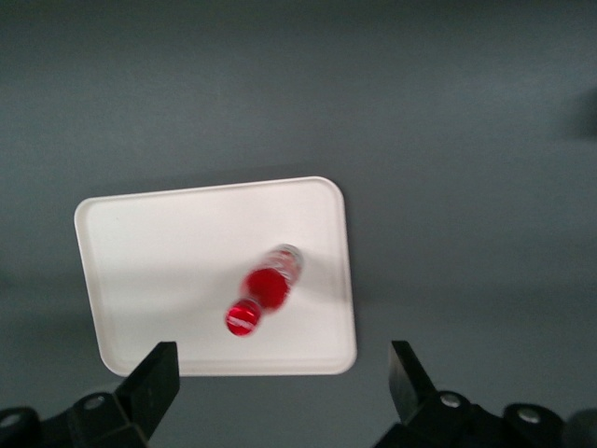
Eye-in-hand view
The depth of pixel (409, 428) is 8.0 centimeters.
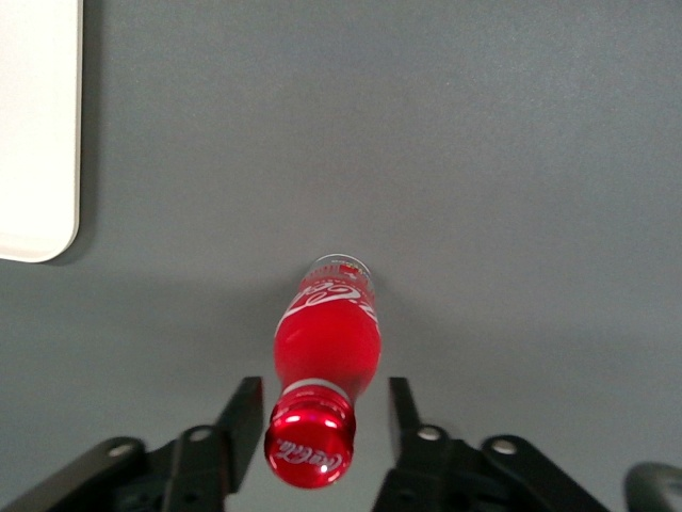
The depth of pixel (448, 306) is 30.6 centimeters.
